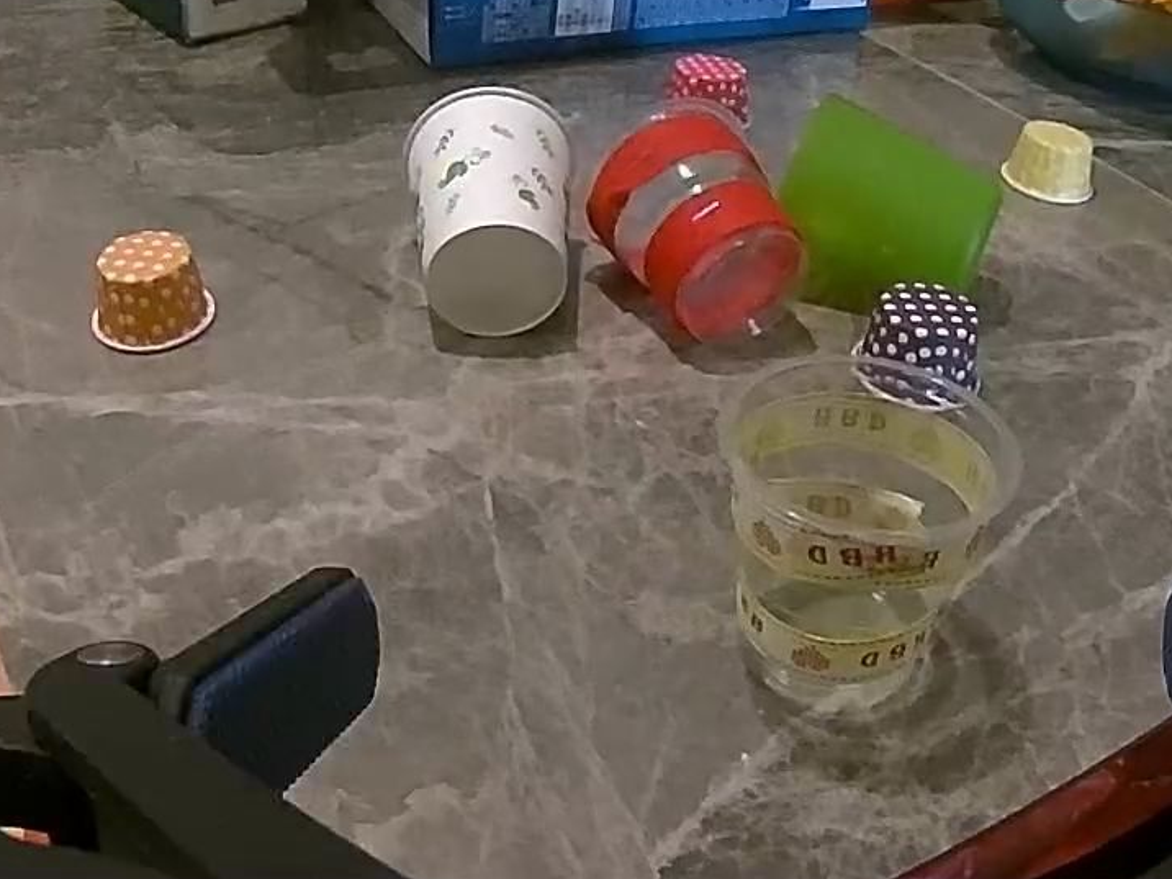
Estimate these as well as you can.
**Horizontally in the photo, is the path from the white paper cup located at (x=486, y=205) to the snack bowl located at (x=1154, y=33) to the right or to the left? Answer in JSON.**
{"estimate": "right"}

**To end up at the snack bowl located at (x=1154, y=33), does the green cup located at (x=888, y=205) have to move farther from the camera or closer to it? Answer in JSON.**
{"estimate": "farther"}

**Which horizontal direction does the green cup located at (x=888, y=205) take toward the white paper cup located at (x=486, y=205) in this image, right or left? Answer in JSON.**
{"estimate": "left"}

